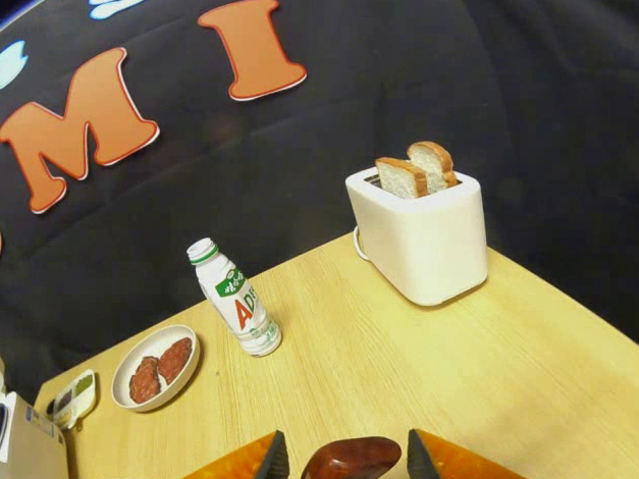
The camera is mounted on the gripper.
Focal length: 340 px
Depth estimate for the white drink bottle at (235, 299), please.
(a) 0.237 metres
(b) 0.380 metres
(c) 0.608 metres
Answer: b
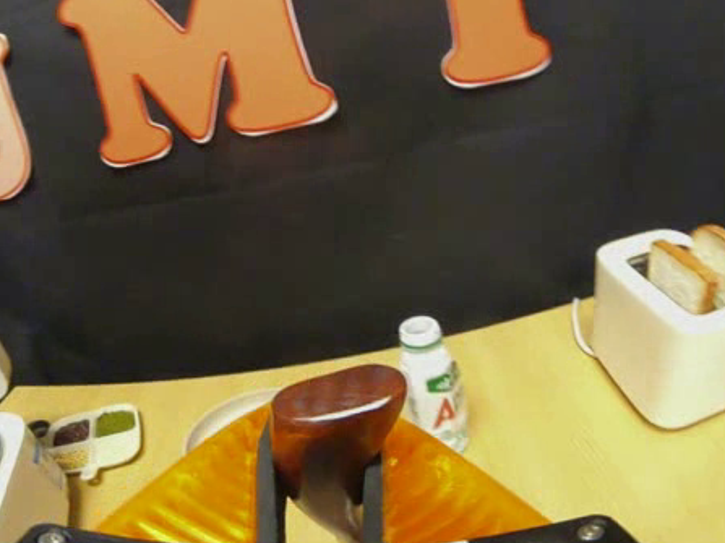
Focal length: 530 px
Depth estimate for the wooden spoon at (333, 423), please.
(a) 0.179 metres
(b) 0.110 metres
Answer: b
